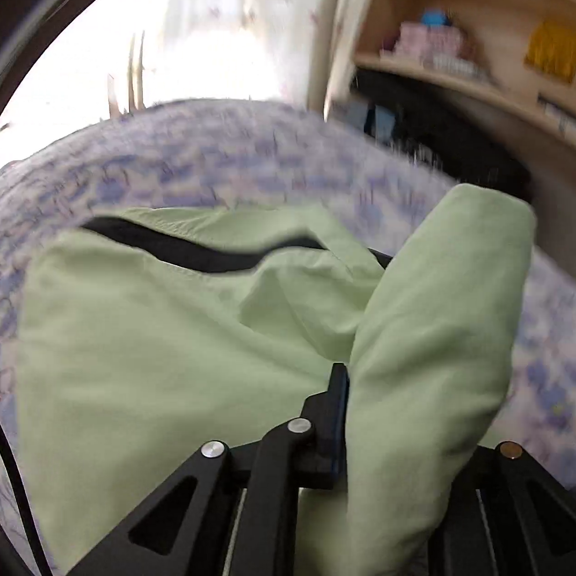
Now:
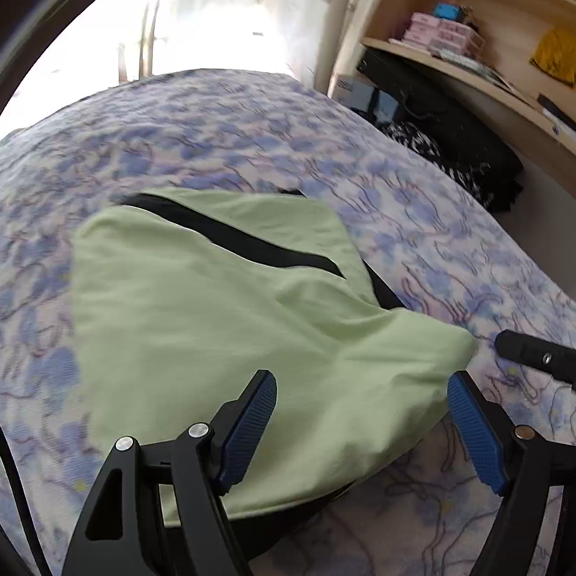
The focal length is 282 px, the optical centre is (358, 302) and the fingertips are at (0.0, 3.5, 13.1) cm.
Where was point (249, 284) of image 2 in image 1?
[202, 306]
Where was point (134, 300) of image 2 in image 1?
[64, 339]
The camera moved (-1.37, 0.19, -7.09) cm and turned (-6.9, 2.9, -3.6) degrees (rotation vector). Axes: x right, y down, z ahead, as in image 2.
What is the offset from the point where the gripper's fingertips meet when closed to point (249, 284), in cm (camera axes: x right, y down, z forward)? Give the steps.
Same point in image 1: (202, 306)
Lens distortion: too large to triangulate
Estimated depth ≈ 20.8 cm
Right of the camera ≈ -8.5 cm
Down from the camera ≈ -1.4 cm
From the fingertips = (right, down, depth) - fingertips = (-8.5, -1.4, 20.8) - (0.0, 3.5, 13.1) = (-8.5, -4.9, 7.7) cm
Between the fingers? no
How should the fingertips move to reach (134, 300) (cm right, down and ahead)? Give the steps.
Same point in image 1: (64, 339)
Lens distortion: too large to triangulate
Estimated depth ≈ 15.5 cm
Right of the camera ≈ -16.0 cm
Down from the camera ≈ -0.2 cm
From the fingertips = (right, down, depth) - fingertips = (-16.0, -0.2, 15.5) - (0.0, 3.5, 13.1) = (-16.0, -3.7, 2.4) cm
Between the fingers? no
